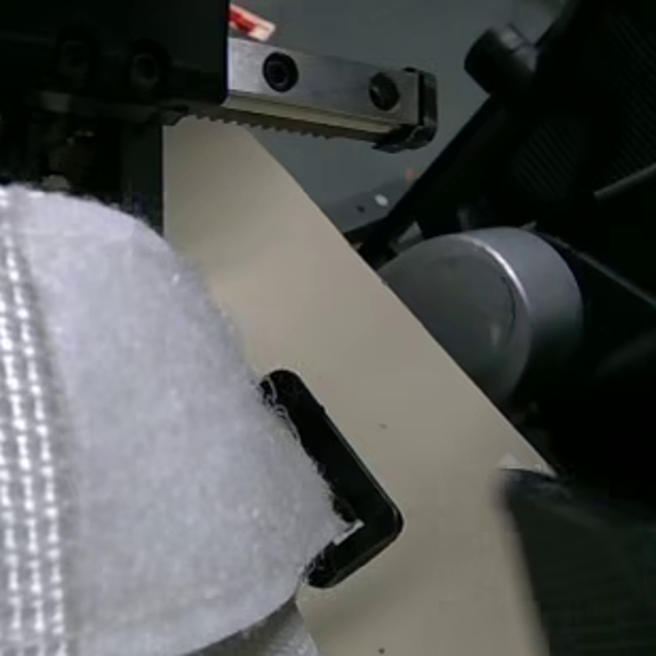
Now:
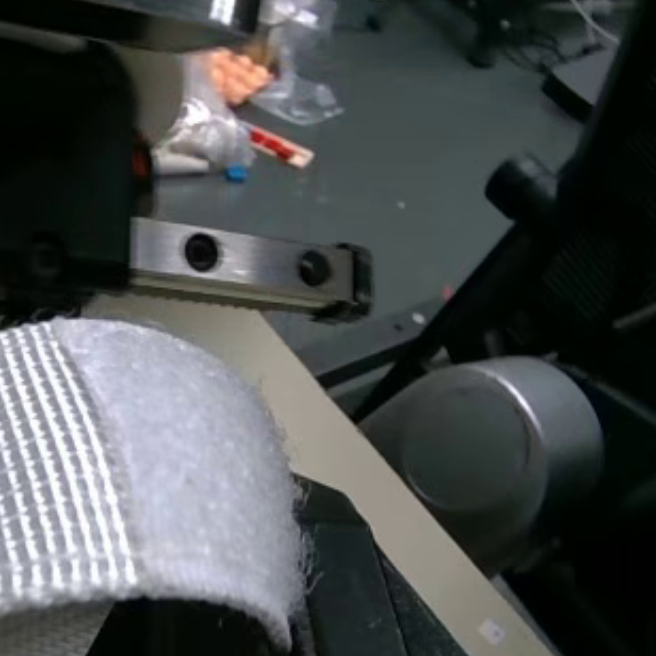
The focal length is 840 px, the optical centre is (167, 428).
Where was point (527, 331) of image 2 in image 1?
[488, 211]
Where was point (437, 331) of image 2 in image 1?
[407, 209]
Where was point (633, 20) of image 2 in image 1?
out of view
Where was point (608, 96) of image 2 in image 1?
out of view
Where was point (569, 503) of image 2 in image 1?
[549, 368]
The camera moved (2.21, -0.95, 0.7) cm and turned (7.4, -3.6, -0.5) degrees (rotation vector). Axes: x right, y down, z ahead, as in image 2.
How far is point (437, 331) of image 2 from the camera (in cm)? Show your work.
Match in image 1: (407, 209)
Lens distortion: small
Without the rotation = (407, 209) rotated by (-7.4, 3.6, 0.5) degrees = (460, 321)
Disparity in x = 460 - 437 = 23 px
Pixels from centre = 460 - 167 = 293 px
Depth = (focal length * move right - pixels from centre * move ahead) / disparity = (840 * 2.21 - 293 * 0.7) / 23 = (1856.4 - 205.1) / 23 = 1651.3 / 23 = 71.8 cm
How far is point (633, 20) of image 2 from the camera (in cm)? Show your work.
Match in image 1: out of view, so can't triangulate
Estimated depth ~ 46.9 cm
